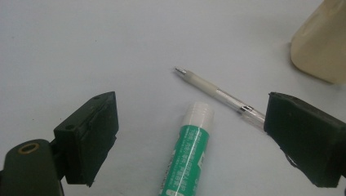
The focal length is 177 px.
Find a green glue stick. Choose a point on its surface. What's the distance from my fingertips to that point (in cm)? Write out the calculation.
Where the fingertips would meet: pixel (189, 108), depth ≈ 11.2 cm
Green glue stick: pixel (188, 153), depth ≈ 12.9 cm
Ahead = object depth − fingertip depth = 12.9 − 11.2 = 1.7 cm
Right of the fingertips ≈ 0.1 cm
Down from the fingertips ≈ 3.5 cm
Total distance = √(ahead² + right² + down²) = √(1.7² + 0.1² + 3.5²) = 3.9 cm
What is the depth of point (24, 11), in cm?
21.5
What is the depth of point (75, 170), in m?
0.066
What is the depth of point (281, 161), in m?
0.166
